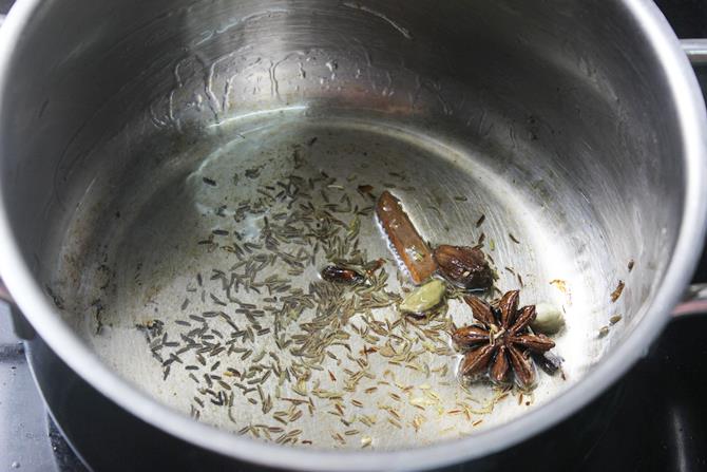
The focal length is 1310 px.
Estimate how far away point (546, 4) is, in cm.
35.9
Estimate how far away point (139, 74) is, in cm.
38.0
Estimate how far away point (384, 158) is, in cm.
38.9
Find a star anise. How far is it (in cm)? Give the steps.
Location: (501, 340)
Edges: (467, 297), (533, 382)
Span in pixels = sqrt((533 - 467)^2 + (382 - 297)^2) = 108 px
Real span: about 2.8 cm
Distance = focal length * real span / span in pixels = 1310 * 2.8 / 108 = 34.0 cm
